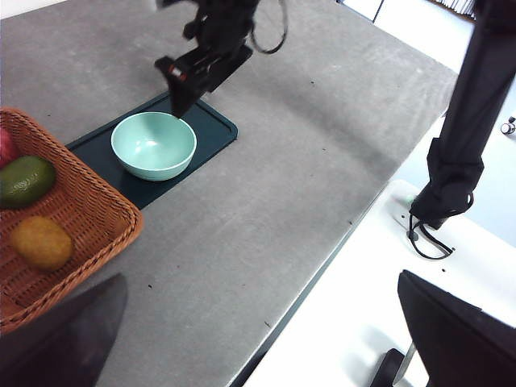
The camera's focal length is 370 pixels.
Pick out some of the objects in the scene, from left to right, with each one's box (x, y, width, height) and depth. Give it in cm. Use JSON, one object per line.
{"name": "brown wicker basket", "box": [0, 108, 143, 226], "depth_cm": 49.5}
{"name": "green avocado", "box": [0, 156, 56, 53], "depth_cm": 46.5}
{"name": "red apple", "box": [0, 127, 20, 41], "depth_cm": 48.0}
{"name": "dark green tray", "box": [67, 94, 171, 115], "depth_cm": 65.7}
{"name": "mint green bowl", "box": [111, 112, 86, 69], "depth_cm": 60.4}

